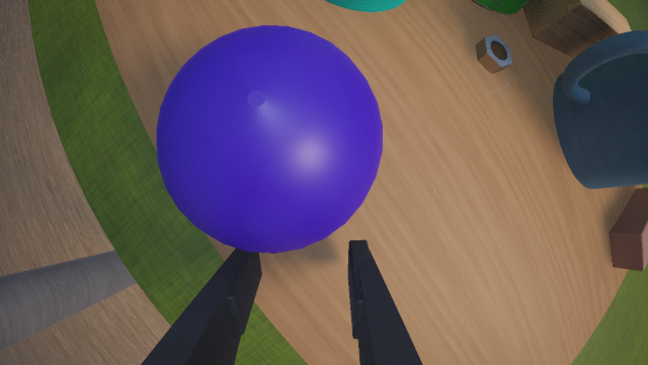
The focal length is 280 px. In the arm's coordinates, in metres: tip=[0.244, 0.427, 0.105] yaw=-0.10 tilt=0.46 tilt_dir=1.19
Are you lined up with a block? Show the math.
Block: pixel (573, 23)
Going straight down, the gripper lands at: (302, 254)
Offset right in the image: about 0.170 m
Offset up in the image: about 0.132 m
Image right, in the arm's axes = (cos(yaw), sin(yaw)) = (cos(-0.10), sin(-0.10)) = (0.995, -0.100)
Image up, in the arm's axes = (-sin(yaw), cos(yaw)) = (0.100, 0.995)
Move = offset right * image right + offset up * image up = 0.170 * (0.995, -0.100) + 0.132 * (0.100, 0.995) = (0.182, 0.114) m
Goal = tip + move = (0.244, 0.427) + (0.182, 0.114) = (0.426, 0.541) m
Length of the move = sqrt(0.182^2 + 0.114^2) = 0.215 m
Lined up (within 0.02 m)? 0.215 >= 0.02, so no
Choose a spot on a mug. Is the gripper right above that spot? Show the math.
Mug: pixel (605, 112)
Going straight down, the gripper lands at: (302, 254)
Offset right in the image: about 0.160 m
Offset up in the image: about 0.065 m
Image right, in the arm's axes = (cos(yaw), sin(yaw)) = (cos(-0.10), sin(-0.10)) = (0.995, -0.100)
Image up, in the arm's axes = (-sin(yaw), cos(yaw)) = (0.100, 0.995)
Move = offset right * image right + offset up * image up = 0.160 * (0.995, -0.100) + 0.065 * (0.100, 0.995) = (0.166, 0.049) m
Goal = tip + move = (0.244, 0.427) + (0.166, 0.049) = (0.410, 0.476) m
Length of the move = sqrt(0.166^2 + 0.049^2) = 0.173 m
Lined up (within 0.02 m)? 0.173 >= 0.02, so no
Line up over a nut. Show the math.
Nut: pixel (489, 58)
Going straight down, the gripper lands at: (302, 254)
Offset right in the image: about 0.099 m
Offset up in the image: about 0.096 m
Image right, in the arm's axes = (cos(yaw), sin(yaw)) = (cos(-0.10), sin(-0.10)) = (0.995, -0.100)
Image up, in the arm's axes = (-sin(yaw), cos(yaw)) = (0.100, 0.995)
Move = offset right * image right + offset up * image up = 0.099 * (0.995, -0.100) + 0.096 * (0.100, 0.995) = (0.108, 0.086) m
Goal = tip + move = (0.244, 0.427) + (0.108, 0.086) = (0.352, 0.513) m
Length of the move = sqrt(0.108^2 + 0.086^2) = 0.138 m
Lined up before moving (within 0.02 m)? 0.138 >= 0.02, so no
